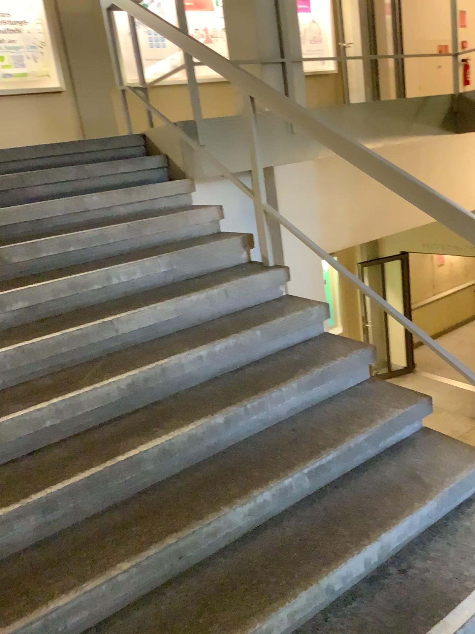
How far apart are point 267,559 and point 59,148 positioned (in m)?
2.86

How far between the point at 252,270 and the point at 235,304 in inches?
9.9

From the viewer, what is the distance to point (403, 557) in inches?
71.5

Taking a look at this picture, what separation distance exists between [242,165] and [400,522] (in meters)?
2.56

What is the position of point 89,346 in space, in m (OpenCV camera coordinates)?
(-0.63, 0.16, 2.24)

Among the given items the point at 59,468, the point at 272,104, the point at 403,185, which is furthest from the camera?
the point at 272,104

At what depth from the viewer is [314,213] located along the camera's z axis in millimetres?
4480

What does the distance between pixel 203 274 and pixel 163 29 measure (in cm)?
141

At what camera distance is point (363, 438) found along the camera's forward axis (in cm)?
206

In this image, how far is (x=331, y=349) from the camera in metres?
2.44

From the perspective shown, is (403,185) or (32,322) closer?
(403,185)

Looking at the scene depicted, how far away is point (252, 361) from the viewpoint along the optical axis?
95.7 inches

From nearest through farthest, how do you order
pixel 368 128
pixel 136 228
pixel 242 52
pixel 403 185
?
pixel 403 185 < pixel 136 228 < pixel 242 52 < pixel 368 128

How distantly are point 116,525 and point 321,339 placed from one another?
133cm

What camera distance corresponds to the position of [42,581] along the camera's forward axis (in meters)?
1.49

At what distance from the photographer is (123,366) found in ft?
7.06

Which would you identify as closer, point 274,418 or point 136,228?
point 274,418

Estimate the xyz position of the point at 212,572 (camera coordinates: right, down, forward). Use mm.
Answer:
(-74, 822, 1654)

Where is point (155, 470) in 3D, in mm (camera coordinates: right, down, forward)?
(-290, 577, 1895)

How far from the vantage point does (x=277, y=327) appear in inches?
96.6

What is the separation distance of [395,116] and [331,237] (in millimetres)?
1184

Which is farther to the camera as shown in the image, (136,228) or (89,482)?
(136,228)

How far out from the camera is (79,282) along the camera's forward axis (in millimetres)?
2473
